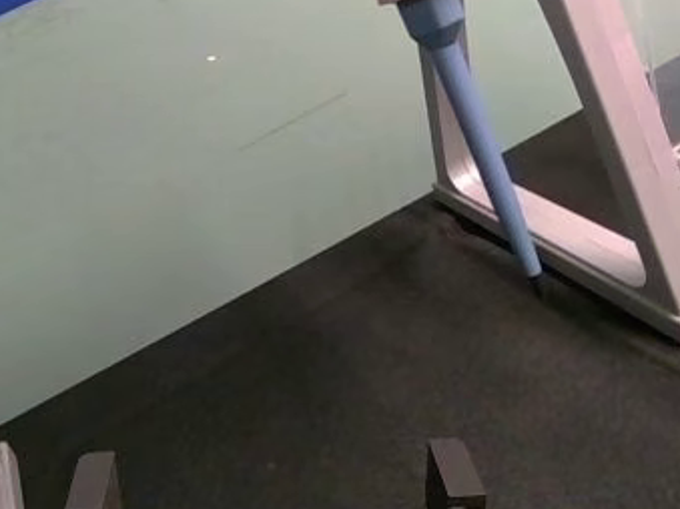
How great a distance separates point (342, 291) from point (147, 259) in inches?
14.84

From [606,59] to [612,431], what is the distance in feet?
0.426

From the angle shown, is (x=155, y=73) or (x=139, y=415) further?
(x=155, y=73)

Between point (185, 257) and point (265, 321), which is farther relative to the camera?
point (185, 257)

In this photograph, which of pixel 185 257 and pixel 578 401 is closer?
pixel 578 401

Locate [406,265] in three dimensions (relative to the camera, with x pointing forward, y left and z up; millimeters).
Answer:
(414, -33, -5)

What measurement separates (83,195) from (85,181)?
0.044 ft

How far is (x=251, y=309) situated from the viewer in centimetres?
42.6

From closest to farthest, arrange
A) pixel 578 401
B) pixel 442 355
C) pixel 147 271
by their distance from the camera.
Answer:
1. pixel 578 401
2. pixel 442 355
3. pixel 147 271

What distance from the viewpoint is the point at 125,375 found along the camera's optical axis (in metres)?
0.417

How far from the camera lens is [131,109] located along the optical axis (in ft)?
2.210

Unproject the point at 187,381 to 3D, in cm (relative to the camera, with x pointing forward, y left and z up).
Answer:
(39.4, 7.6, -6.3)

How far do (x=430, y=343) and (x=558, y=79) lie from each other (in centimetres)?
56.7

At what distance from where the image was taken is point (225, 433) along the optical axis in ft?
1.167

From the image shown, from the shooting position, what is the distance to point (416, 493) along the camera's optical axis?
300 millimetres

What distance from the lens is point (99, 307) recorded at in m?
0.741

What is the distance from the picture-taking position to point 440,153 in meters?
0.426

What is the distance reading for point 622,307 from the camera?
13.42 inches

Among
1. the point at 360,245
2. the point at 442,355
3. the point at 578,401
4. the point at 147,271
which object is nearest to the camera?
the point at 578,401

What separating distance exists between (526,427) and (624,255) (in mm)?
90

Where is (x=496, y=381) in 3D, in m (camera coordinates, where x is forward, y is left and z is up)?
(0.332, -0.061, -0.050)

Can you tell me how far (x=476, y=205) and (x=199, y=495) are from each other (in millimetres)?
197

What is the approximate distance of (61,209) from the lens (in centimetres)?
68.3
